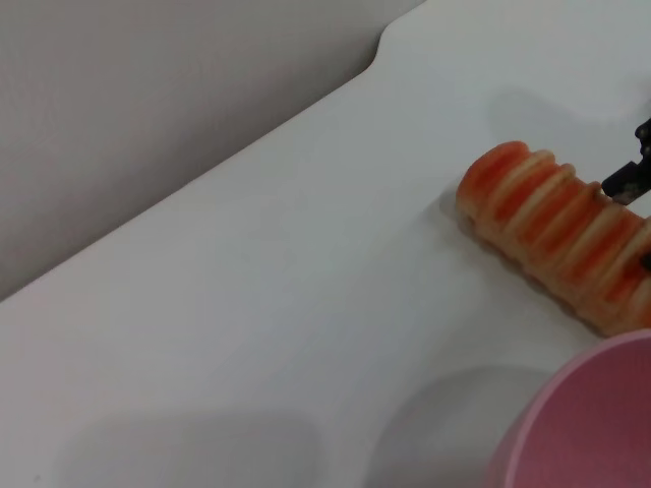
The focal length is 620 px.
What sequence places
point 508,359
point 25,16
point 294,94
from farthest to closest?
point 294,94, point 508,359, point 25,16

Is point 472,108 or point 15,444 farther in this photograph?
point 472,108

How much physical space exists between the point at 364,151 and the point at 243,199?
81mm

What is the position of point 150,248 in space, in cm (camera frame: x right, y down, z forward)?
(-8.8, 0.1, 32.5)

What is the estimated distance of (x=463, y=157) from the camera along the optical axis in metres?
0.375

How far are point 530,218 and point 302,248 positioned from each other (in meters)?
0.117

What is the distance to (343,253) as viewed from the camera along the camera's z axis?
1.077ft

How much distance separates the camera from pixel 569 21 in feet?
1.514

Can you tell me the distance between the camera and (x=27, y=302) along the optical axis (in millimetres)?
303

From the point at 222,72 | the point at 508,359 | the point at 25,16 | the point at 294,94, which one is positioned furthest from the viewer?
the point at 294,94

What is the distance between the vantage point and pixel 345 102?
15.74 inches

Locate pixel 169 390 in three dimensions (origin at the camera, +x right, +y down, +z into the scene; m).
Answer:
(-0.067, 0.065, 0.280)

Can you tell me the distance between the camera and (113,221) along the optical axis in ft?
1.176

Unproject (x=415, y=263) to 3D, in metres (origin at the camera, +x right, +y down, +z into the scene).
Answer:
(0.051, 0.009, 0.327)

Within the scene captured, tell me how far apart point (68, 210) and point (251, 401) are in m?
0.145

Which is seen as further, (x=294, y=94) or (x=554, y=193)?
(x=294, y=94)

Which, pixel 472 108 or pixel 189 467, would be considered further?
pixel 472 108

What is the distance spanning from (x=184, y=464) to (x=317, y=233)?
0.136m

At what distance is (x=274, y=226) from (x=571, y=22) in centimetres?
28.8

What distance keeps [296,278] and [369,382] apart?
0.067 metres

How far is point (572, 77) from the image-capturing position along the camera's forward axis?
42.3 cm

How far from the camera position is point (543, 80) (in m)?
0.420

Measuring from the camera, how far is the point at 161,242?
32.8cm
